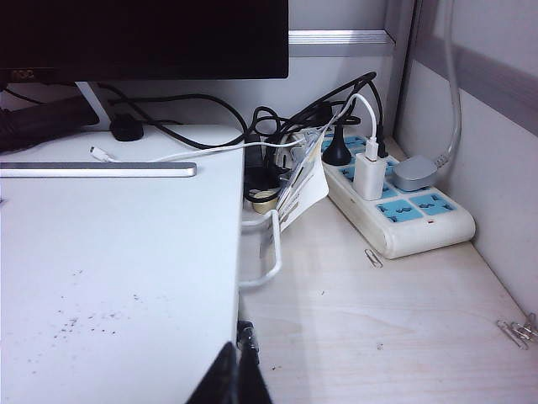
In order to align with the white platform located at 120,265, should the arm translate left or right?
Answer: My answer: left.
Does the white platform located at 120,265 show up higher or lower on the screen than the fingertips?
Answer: The white platform located at 120,265 is higher in the photo.
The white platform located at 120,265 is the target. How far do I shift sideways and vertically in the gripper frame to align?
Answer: You'd move 10.3 centimetres left and 10.1 centimetres down.
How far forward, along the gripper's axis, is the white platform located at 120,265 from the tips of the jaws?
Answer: The white platform located at 120,265 is 14.5 centimetres ahead.
